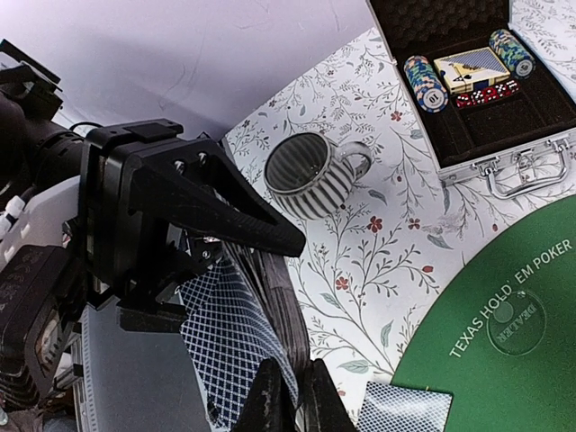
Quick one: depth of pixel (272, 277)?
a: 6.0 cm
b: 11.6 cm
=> b
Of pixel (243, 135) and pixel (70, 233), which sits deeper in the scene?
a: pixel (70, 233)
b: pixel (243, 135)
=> b
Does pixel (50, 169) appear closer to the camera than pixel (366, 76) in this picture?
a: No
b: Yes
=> b
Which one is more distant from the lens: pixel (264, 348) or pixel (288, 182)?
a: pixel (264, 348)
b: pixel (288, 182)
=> b
